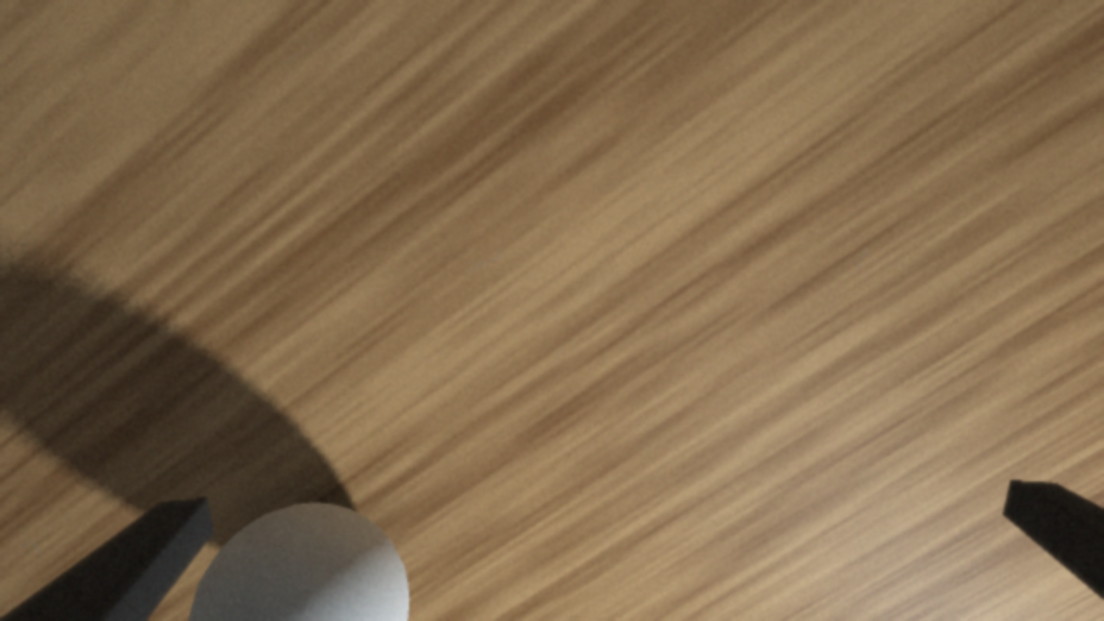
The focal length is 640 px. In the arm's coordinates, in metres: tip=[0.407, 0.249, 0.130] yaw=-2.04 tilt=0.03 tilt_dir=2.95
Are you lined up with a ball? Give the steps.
Ball: pixel (306, 570)
Where the gripper would land: (581, 352)
Error right in the picture ≈ -0.050 m
Error up in the picture ≈ -0.028 m
Picture right, in the arm's axes = (cos(yaw), sin(yaw)) = (cos(-2.04), sin(-2.04)) = (-0.452, -0.892)
Picture up, in the arm's axes = (-sin(yaw), cos(yaw)) = (0.892, -0.452)
Move = error right · picture right + error up · picture up = -0.050 · (-0.452, -0.892) + (-0.028) · (0.892, -0.452) = (-0.002, 0.057) m
Target = tip + move = (0.407, 0.249) + (-0.002, 0.057) = (0.405, 0.306) m
Distance to move = √((-0.002)² + 0.057²) = 0.057 m
Lined up (within 0.02 m)? 0.057 ≥ 0.02, so no
